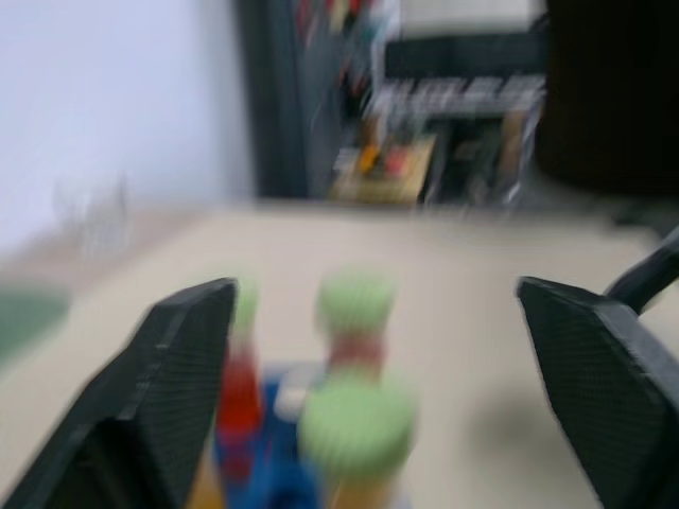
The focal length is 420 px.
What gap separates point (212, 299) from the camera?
8.6cm

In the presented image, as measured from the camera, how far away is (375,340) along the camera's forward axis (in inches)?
7.89

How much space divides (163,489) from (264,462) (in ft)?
0.510

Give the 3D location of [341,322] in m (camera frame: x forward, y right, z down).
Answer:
(0.186, 0.001, 0.030)

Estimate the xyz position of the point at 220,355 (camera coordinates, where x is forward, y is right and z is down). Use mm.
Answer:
(90, -26, 21)

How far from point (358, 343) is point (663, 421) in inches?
5.69

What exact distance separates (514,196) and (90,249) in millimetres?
691

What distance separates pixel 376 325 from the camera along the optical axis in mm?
193

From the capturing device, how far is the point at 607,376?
0.222ft

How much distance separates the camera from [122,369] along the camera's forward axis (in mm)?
63

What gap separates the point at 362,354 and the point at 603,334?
0.139 m

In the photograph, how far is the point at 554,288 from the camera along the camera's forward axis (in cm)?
8.7

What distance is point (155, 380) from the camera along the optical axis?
0.062 meters

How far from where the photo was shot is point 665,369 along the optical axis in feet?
0.199

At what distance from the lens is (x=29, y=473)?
2.13 inches

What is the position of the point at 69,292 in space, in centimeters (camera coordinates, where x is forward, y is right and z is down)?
(46.4, -30.3, 4.0)
